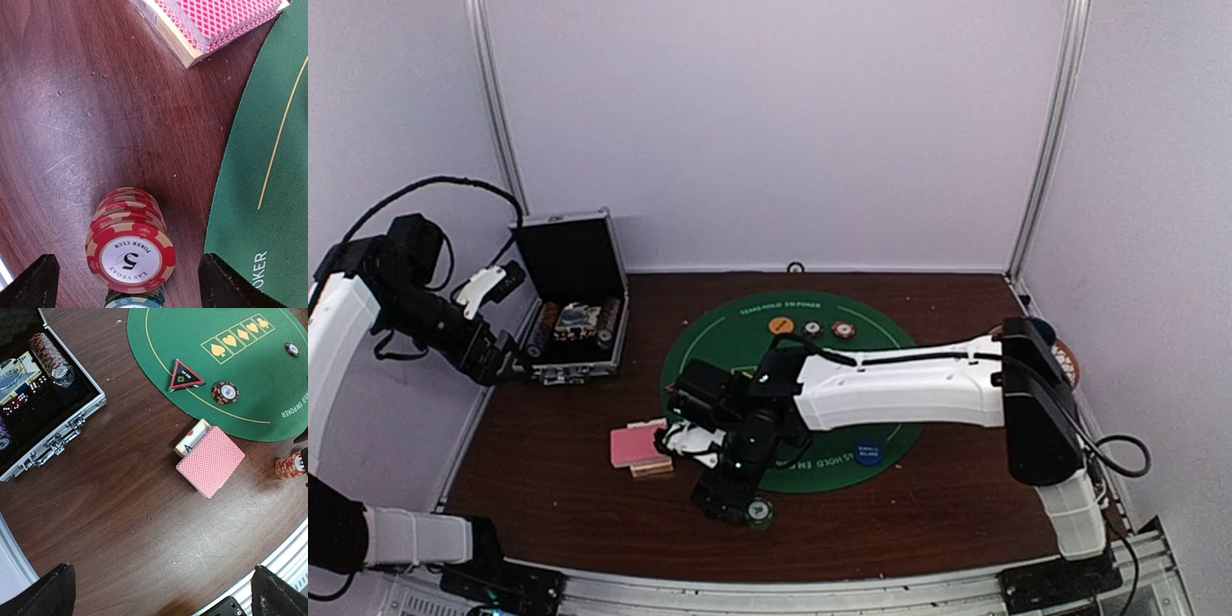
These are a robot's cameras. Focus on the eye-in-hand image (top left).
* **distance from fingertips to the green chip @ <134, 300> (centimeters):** 3.6
